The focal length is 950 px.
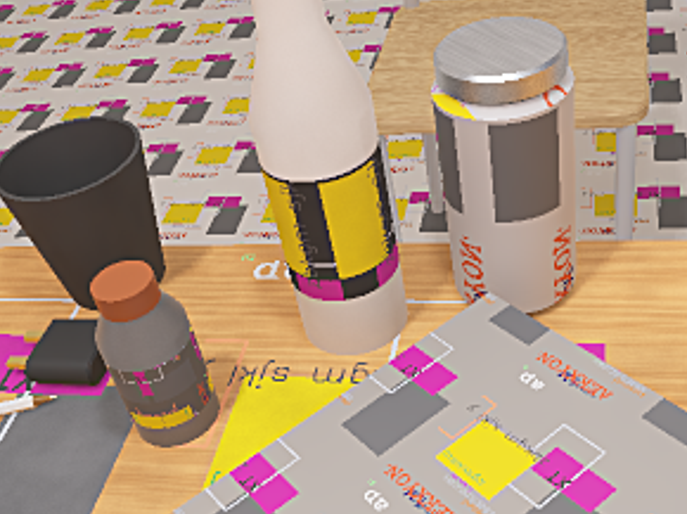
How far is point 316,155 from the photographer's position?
0.441 m

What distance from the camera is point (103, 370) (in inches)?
21.16

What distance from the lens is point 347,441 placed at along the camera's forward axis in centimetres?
43.7

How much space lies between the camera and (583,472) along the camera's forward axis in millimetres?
401

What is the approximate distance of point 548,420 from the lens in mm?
427
